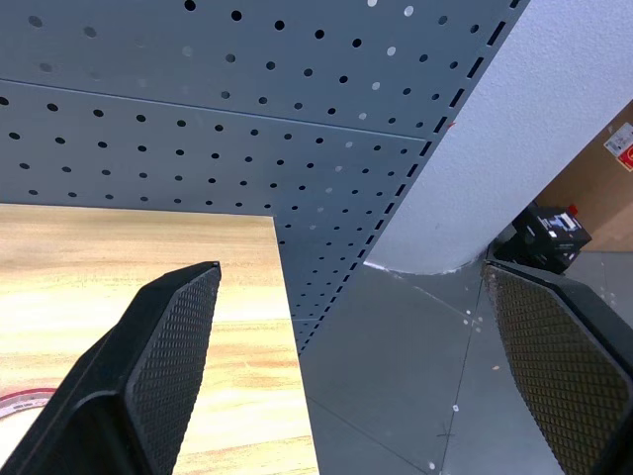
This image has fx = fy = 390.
checking depth order, pixel 503,33 or pixel 338,186 nearer the camera?
[1] pixel 338,186 [2] pixel 503,33
-> 2
checking depth order, pixel 337,249 or pixel 457,55 nearer the camera?
[1] pixel 457,55 [2] pixel 337,249
-> 1
checking depth order, pixel 317,58 or pixel 244,144 nearer the camera?
[1] pixel 244,144 [2] pixel 317,58
-> 2
the camera and pixel 108,154 more than 40 cm apart?
[1] No [2] Yes
-> 1
